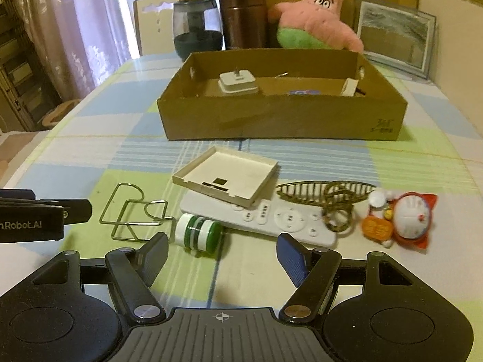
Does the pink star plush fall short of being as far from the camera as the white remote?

no

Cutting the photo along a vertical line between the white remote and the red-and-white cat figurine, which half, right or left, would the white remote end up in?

left

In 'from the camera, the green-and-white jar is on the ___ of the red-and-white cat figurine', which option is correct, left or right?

left

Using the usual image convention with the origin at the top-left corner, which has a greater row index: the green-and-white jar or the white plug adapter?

the green-and-white jar

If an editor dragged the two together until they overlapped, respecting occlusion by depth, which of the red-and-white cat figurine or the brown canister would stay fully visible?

the red-and-white cat figurine

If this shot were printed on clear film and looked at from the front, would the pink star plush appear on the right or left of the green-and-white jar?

right

